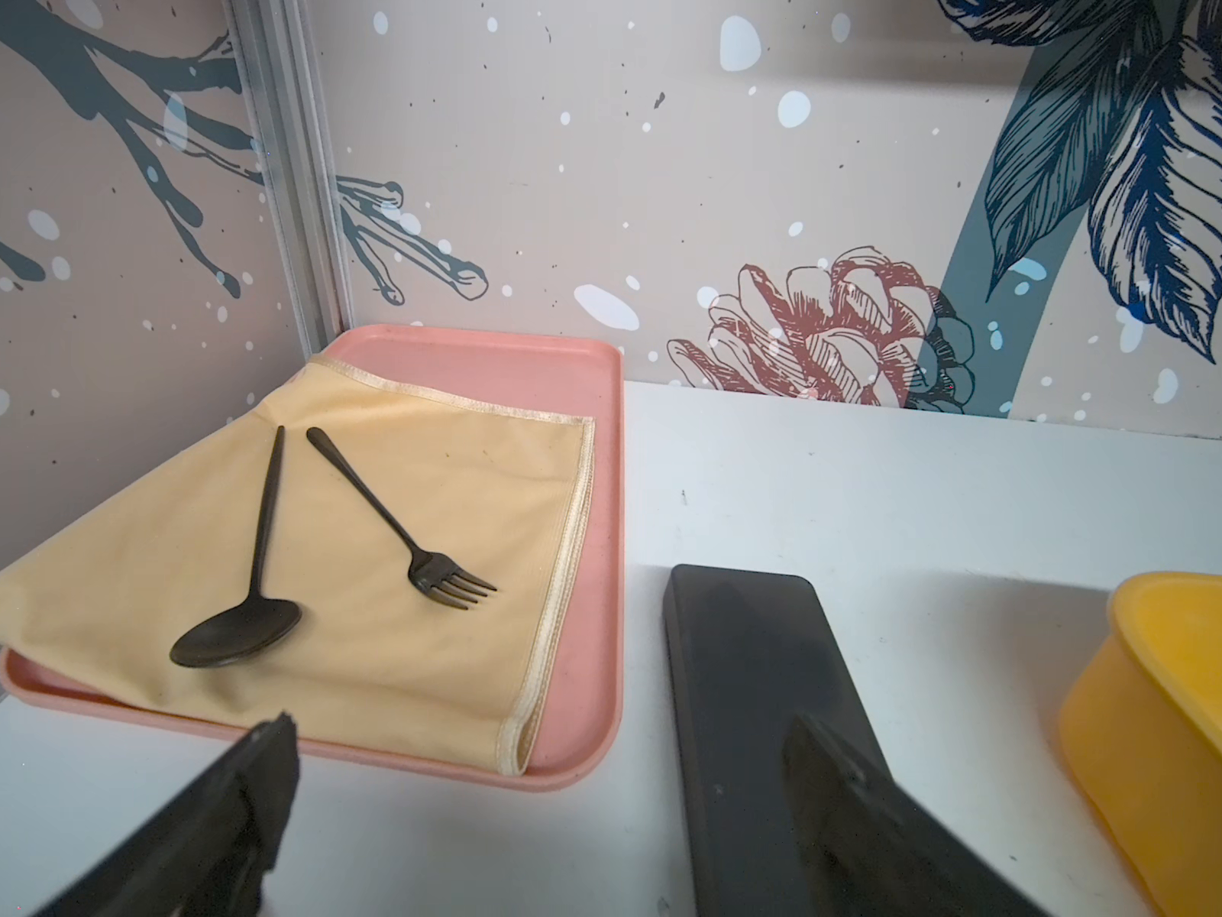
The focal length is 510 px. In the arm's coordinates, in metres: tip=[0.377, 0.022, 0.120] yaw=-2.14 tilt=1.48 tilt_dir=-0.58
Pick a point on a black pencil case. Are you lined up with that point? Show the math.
Black pencil case: pixel (745, 659)
Spot straight below the gripper: below the image
Gap right in the image ≈ 0.088 m
Gap up in the image ≈ 0.082 m
Image right, in the arm's axes = (cos(yaw), sin(yaw)) = (cos(-2.14), sin(-2.14)) = (-0.539, -0.842)
Image up, in the arm's axes = (-sin(yaw), cos(yaw)) = (0.842, -0.539)
Move = gap right × image right + gap up × image up = 0.088 × (-0.539, -0.842) + 0.082 × (0.842, -0.539) = (0.022, -0.118) m
Target = tip + move = (0.377, 0.022) + (0.022, -0.118) = (0.399, -0.096) m
Distance to move = √(0.022² + (-0.118)²) = 0.120 m
Lined up (within 0.02 m)? 0.120 ≥ 0.02, so no
